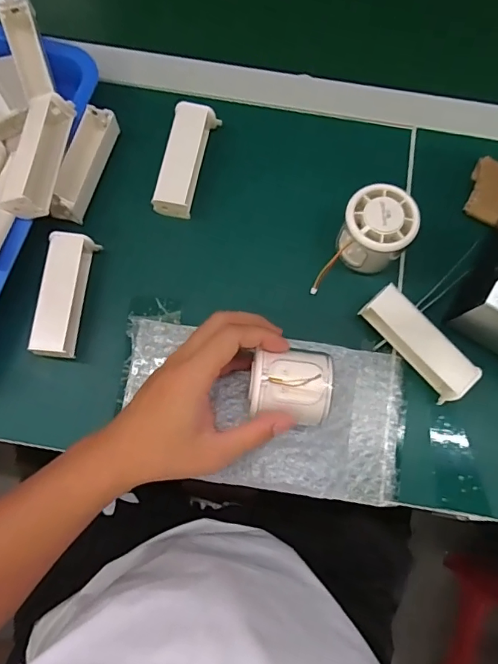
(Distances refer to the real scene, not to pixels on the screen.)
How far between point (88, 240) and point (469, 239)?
33.3cm

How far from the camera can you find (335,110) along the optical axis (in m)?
0.47

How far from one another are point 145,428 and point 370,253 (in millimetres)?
222

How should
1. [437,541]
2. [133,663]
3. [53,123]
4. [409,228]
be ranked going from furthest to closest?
[437,541]
[53,123]
[409,228]
[133,663]

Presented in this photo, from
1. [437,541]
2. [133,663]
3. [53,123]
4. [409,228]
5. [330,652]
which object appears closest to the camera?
[133,663]

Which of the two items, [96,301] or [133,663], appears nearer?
[133,663]

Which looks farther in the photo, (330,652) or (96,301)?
(96,301)

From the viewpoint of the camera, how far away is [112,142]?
43.9 centimetres

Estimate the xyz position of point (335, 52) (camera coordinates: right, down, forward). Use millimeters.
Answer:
(113, -366, 618)

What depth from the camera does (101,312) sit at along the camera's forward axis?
410 millimetres

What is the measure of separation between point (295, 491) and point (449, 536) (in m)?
0.95

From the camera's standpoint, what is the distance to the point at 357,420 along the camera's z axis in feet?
1.27

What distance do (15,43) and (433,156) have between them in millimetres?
390

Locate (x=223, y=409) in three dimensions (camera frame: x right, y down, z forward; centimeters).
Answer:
(-2.1, 6.4, 38.8)

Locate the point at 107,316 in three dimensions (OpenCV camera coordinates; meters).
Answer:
(-0.123, -0.013, 0.409)

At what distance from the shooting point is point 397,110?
465mm

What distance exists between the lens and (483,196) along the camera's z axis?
425 millimetres

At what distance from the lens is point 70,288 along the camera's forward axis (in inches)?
15.23

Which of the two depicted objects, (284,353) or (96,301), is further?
(96,301)

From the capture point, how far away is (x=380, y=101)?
0.47 metres

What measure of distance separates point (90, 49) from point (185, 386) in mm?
340

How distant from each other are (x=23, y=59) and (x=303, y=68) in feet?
1.20

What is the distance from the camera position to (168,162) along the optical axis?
0.42m
